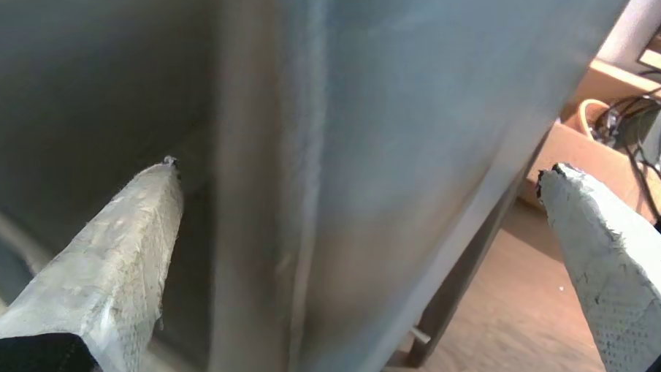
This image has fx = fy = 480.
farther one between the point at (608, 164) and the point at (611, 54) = The point at (611, 54)
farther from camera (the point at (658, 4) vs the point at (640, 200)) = The point at (658, 4)
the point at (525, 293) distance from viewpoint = 96.9 cm
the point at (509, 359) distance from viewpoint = 86.0 cm
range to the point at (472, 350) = 86.1 cm
